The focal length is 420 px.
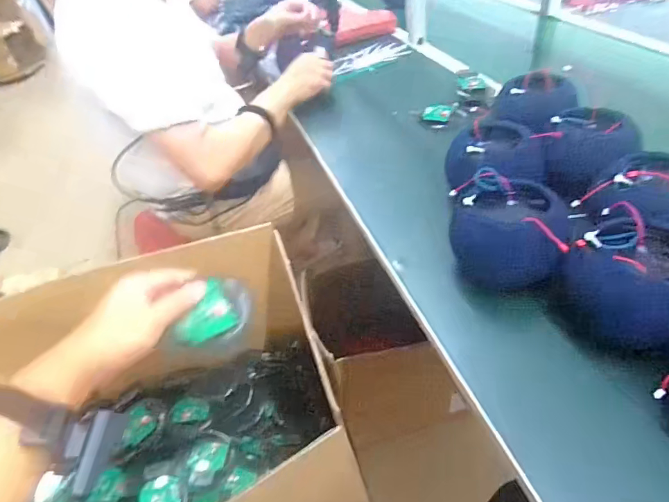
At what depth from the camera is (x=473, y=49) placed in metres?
1.108

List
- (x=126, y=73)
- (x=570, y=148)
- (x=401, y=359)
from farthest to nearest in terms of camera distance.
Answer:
(x=401, y=359) > (x=126, y=73) > (x=570, y=148)

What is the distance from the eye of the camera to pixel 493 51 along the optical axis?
1.083 meters

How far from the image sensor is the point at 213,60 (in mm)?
1059

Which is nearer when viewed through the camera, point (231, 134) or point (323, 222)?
point (231, 134)

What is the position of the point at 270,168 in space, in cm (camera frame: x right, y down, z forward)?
(-15.3, -20.1, 104.8)

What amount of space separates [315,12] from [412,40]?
1.009 feet

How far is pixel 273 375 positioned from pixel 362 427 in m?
0.423

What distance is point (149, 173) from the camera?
3.241ft

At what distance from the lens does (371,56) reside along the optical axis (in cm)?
111.2

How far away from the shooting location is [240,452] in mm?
824

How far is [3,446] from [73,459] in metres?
0.054

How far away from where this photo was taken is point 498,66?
3.436 feet

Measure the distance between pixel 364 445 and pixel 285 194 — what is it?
28.03 inches

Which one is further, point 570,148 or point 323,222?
point 323,222

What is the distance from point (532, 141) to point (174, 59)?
2.650ft

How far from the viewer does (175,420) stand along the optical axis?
813mm

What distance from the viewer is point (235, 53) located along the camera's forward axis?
1.117 m

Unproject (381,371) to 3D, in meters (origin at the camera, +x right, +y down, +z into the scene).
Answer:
(0.134, 0.338, 1.185)

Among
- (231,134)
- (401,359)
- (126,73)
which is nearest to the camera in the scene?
(231,134)

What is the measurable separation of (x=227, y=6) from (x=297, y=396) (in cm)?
137.9

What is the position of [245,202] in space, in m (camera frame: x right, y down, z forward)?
(-0.215, -0.118, 1.055)
